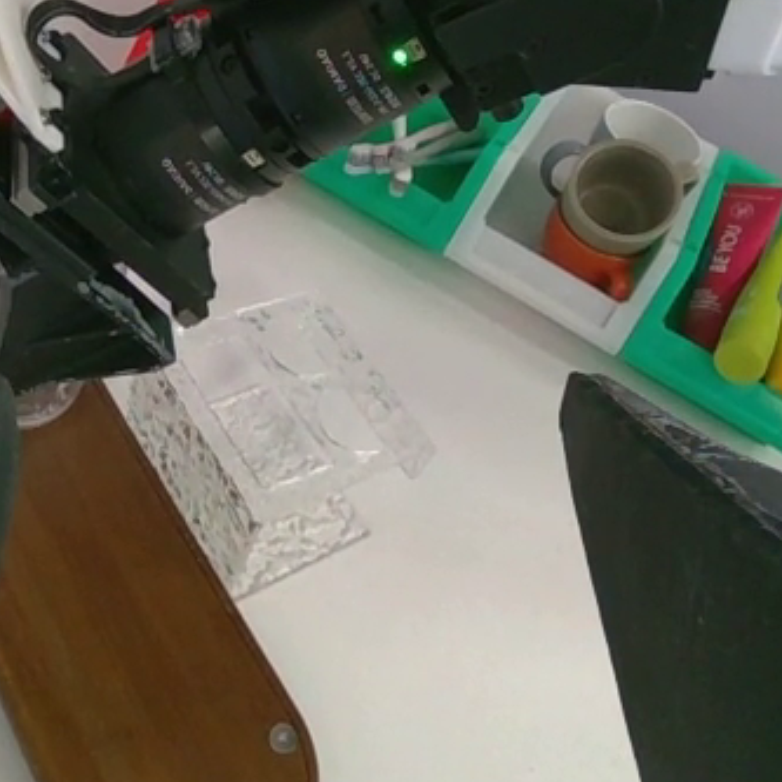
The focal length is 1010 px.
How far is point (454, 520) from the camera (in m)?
0.52
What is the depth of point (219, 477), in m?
0.42
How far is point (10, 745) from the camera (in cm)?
39.3
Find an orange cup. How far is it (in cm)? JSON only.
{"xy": [597, 266], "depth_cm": 61.5}
